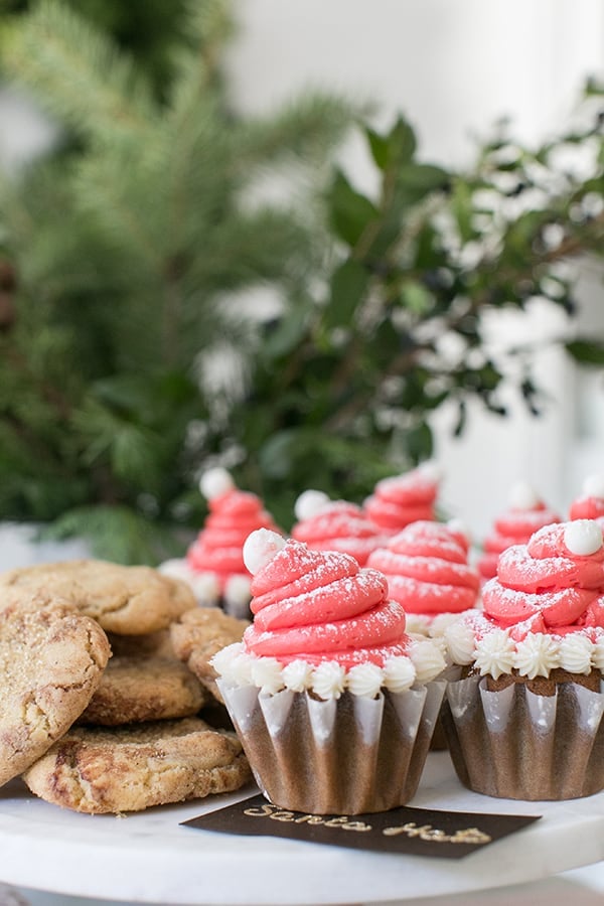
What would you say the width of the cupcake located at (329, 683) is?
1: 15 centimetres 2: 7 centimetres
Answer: 2: 7 centimetres
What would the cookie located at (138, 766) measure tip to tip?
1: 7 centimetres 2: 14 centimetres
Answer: 1: 7 centimetres
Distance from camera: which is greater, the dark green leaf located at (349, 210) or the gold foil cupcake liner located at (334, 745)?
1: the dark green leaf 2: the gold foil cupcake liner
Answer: 1: the dark green leaf
